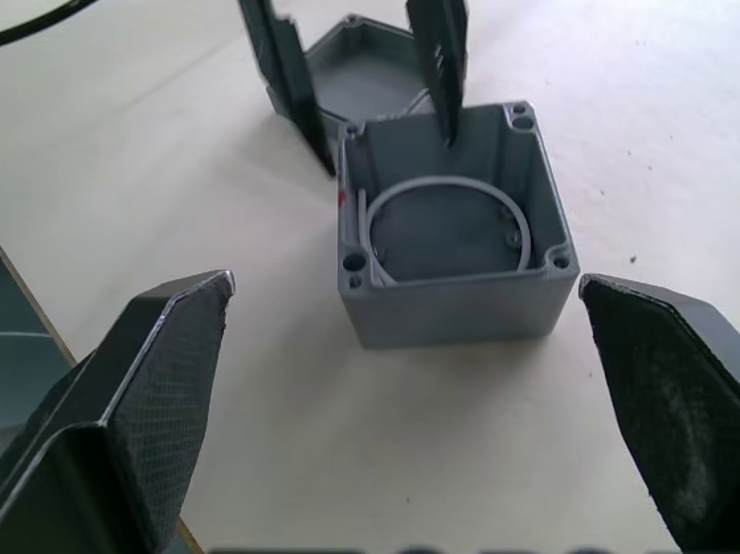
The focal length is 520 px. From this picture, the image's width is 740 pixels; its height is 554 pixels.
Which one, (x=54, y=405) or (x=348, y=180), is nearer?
(x=54, y=405)

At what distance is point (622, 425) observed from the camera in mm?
91

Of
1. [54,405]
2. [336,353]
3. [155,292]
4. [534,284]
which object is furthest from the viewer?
[336,353]

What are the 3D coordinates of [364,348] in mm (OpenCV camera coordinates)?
(-2, 27, 194)

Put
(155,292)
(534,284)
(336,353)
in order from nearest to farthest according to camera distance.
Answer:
(155,292)
(534,284)
(336,353)

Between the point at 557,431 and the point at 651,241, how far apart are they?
0.280 ft

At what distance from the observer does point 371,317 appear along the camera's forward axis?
16.7 centimetres

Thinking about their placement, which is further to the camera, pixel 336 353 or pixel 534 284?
pixel 336 353

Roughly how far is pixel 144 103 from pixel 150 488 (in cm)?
27.8

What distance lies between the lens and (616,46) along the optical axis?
259mm

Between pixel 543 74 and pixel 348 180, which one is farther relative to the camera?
pixel 543 74

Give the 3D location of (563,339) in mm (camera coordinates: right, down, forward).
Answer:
(68, 22, 183)

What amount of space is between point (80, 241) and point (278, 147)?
10.7 cm

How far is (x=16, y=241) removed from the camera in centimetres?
25.6

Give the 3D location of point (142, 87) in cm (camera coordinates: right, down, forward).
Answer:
(-13.4, -11.2, 30.1)

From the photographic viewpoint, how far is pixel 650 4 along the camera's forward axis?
0.271 metres

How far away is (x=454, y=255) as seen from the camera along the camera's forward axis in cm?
19.2

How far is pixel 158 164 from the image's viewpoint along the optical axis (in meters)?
0.267

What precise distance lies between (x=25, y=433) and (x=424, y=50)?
16.6cm

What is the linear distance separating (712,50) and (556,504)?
0.744 feet

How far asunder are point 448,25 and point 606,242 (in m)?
0.101

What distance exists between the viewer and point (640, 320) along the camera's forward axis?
0.083 m

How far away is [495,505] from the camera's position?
15.8 centimetres
